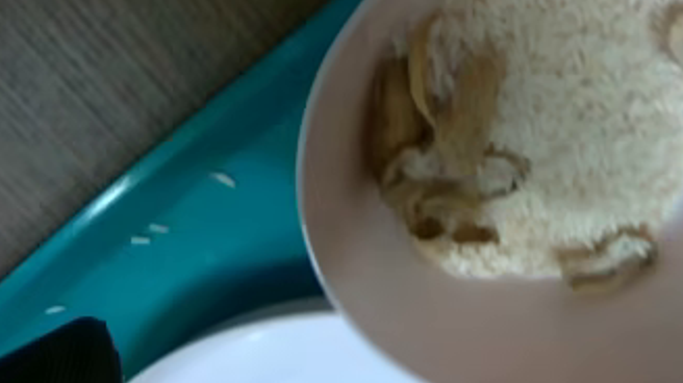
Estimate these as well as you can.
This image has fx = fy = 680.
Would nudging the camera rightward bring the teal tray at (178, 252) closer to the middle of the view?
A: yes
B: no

B

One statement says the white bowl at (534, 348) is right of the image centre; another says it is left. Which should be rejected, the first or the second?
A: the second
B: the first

A

